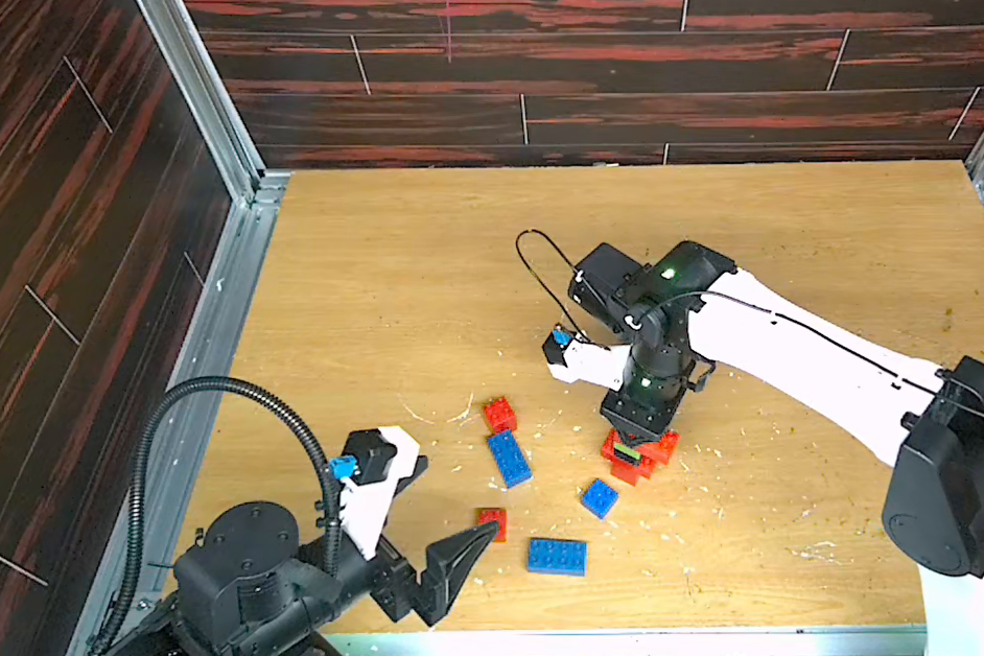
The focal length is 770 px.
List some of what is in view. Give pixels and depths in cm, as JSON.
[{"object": "small blue lego brick", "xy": [600, 498], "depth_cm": 88.4}]
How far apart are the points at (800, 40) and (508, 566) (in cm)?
77.0
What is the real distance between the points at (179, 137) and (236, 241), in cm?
19.1
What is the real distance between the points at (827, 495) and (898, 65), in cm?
60.7
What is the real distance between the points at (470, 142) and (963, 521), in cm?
91.5
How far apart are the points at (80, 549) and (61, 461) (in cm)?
11.6
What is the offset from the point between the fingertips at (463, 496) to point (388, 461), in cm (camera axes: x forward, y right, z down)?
-10.2, -4.0, -5.8
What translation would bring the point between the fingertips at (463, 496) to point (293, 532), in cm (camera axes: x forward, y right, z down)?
-16.1, -8.8, -2.8
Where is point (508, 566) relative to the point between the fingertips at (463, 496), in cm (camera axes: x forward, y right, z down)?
18.8, 2.2, 13.7
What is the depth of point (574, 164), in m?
1.239
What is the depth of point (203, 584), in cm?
46.4
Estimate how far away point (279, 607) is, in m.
0.504
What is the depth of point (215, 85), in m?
1.115
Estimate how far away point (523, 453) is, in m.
0.931
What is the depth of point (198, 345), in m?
1.083
